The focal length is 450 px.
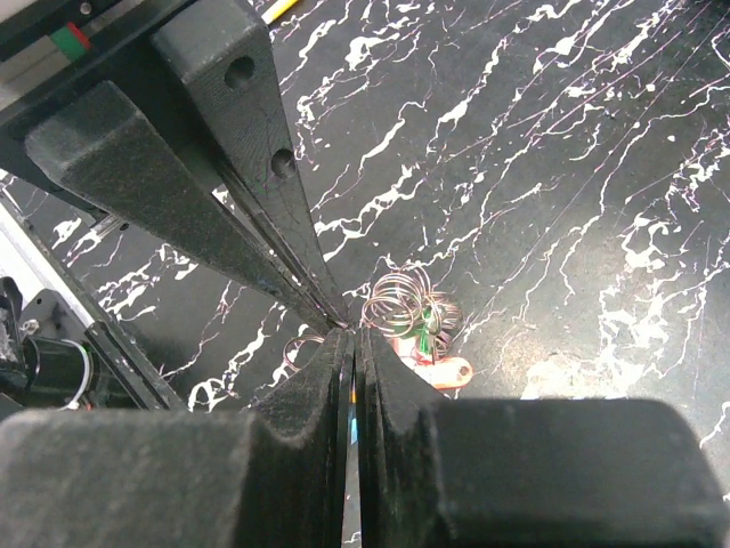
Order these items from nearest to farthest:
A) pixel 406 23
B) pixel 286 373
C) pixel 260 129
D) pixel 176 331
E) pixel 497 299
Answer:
pixel 260 129 < pixel 497 299 < pixel 286 373 < pixel 176 331 < pixel 406 23

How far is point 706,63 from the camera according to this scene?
351mm

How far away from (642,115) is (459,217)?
0.539ft

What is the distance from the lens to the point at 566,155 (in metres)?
0.357

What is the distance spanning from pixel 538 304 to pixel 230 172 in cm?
26.7

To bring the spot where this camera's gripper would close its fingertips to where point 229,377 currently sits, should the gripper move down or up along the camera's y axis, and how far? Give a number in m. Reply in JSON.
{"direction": "down", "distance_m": 0.066}

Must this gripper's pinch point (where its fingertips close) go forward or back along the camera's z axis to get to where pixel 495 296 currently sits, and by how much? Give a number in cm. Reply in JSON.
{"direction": "forward", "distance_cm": 19.0}

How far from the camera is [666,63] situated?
14.11 inches

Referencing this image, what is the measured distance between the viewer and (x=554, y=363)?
1.036 feet

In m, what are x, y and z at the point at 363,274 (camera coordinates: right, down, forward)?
(-0.002, -0.003, 0.370)

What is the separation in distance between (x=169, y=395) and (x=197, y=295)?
0.090 metres

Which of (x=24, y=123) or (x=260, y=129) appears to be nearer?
(x=24, y=123)

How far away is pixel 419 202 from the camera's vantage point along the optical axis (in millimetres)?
376

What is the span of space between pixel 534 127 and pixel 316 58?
0.226 m

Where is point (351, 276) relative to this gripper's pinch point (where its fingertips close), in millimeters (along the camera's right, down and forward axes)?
(-4, -18, 223)

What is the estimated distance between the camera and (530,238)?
1.132 feet

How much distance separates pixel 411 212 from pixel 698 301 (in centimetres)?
21.5

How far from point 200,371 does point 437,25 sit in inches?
15.14

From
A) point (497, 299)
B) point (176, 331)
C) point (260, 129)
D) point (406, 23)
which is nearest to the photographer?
point (260, 129)

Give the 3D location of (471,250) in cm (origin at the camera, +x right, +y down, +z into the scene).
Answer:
(8.3, -2.2, 35.4)

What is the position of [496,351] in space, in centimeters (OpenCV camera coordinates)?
(9.6, 5.3, 32.8)

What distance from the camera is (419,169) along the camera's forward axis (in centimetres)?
38.5

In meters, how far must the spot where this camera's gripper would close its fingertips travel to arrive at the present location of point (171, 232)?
0.061

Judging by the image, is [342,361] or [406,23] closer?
[342,361]

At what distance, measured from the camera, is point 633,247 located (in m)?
0.325

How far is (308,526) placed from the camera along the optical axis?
0.203 ft

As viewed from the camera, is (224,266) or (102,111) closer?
(102,111)
